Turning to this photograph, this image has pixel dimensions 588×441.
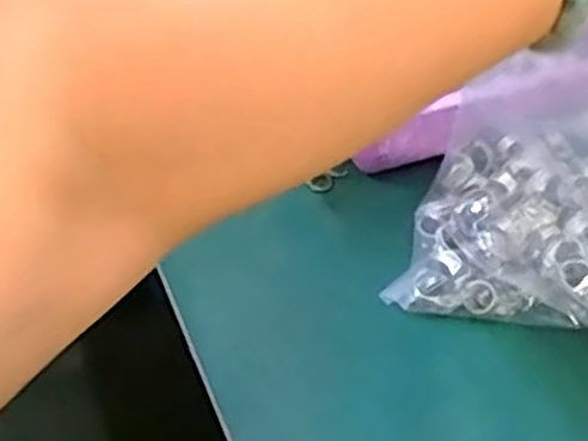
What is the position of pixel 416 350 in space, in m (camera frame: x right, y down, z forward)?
(0.078, 0.083, 0.506)

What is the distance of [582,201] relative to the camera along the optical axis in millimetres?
529

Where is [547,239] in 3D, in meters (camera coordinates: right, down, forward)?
(0.162, 0.012, 0.506)

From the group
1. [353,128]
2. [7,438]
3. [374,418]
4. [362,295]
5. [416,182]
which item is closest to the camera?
[353,128]

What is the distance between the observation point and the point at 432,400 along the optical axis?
480 millimetres

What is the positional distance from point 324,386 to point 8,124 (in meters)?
0.335

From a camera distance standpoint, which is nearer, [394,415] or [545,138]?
[394,415]

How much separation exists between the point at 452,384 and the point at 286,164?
0.291m

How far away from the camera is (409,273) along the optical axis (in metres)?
0.542

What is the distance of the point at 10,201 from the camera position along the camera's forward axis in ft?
0.625

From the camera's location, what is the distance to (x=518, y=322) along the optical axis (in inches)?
20.07

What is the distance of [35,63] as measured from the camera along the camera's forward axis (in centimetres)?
19.0

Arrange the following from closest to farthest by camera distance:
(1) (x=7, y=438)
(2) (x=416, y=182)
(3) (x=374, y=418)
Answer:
(3) (x=374, y=418)
(2) (x=416, y=182)
(1) (x=7, y=438)

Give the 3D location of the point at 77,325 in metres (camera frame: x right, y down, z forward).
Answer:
(-0.062, 0.030, 0.233)

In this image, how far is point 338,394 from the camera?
0.484 meters

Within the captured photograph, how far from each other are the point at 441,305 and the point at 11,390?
34.4 cm

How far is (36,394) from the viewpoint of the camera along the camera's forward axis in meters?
1.321

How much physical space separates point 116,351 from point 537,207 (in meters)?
0.955

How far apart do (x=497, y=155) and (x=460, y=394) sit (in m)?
0.177

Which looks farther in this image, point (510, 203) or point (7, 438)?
point (7, 438)

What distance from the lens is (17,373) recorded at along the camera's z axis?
21.9 centimetres

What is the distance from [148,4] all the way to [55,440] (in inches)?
47.27

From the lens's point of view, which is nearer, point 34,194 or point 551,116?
point 34,194
